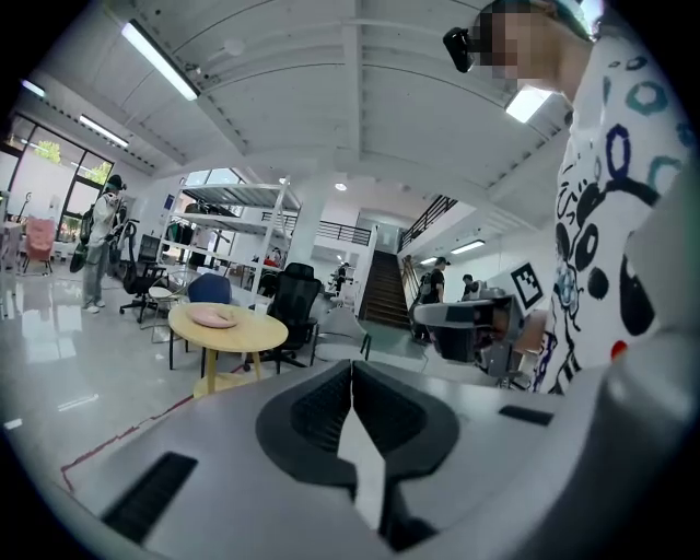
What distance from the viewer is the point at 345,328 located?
163.8 centimetres

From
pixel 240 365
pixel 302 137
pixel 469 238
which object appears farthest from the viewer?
pixel 469 238

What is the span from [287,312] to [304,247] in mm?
812

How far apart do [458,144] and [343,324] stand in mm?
2527

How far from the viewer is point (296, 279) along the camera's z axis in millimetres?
1810

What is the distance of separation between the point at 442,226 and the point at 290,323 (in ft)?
11.860

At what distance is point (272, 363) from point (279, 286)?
2.810 feet

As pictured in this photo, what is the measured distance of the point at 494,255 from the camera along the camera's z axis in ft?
9.673

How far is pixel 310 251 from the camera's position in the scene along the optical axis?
2.083m

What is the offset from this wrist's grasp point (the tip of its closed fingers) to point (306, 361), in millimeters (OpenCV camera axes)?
(-515, 961, 1763)

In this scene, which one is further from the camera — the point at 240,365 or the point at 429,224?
the point at 429,224

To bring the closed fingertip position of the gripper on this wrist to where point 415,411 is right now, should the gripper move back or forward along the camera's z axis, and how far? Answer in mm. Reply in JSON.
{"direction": "back", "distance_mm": 51}

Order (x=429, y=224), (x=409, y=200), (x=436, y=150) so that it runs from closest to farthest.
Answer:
(x=436, y=150) → (x=429, y=224) → (x=409, y=200)

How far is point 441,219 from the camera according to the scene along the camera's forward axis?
3.437m

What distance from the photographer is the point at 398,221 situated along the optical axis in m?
6.253

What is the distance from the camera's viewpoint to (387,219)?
20.644 feet

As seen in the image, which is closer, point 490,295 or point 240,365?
point 490,295

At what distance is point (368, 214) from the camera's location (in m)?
6.376

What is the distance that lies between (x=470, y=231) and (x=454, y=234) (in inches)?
14.84

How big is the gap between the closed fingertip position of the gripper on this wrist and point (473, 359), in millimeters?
203

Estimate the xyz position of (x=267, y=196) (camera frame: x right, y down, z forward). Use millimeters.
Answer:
(-1021, -1048, 1844)

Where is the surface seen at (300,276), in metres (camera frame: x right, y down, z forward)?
(-0.539, -0.031, 1.816)

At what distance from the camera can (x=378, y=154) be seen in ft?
6.623

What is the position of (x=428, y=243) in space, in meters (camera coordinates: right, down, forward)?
(2.255, -1.007, 4.343)

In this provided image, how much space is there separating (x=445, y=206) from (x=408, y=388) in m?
4.604

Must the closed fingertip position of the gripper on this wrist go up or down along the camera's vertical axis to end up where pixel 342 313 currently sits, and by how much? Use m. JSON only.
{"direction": "down", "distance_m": 0.306}
